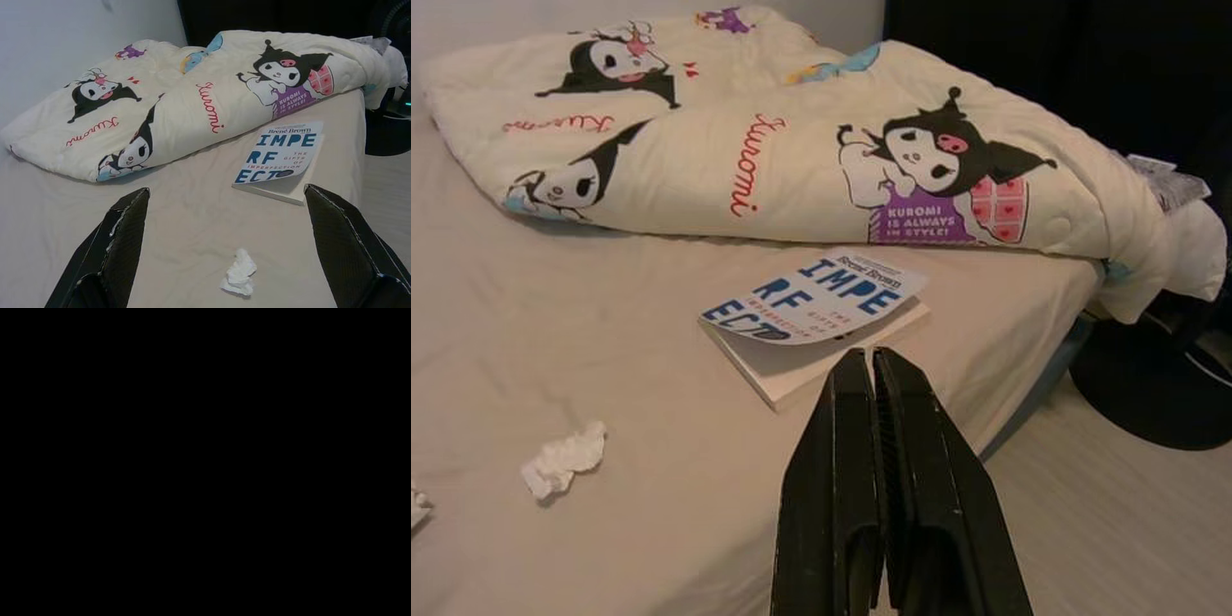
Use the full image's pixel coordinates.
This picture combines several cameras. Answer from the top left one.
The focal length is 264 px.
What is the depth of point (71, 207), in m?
0.591
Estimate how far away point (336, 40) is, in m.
0.730
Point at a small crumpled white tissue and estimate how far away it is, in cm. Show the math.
Location: (239, 272)
Edges: (233, 293), (251, 258)
Apparent size = √((251 - 233)² + (293 - 258)²) = 39 px
Physical size ≈ 5.9 cm
Distance = focal length × physical size / apparent size = 264 × 5.9 / 39 = 39.9 cm
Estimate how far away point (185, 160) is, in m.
0.642
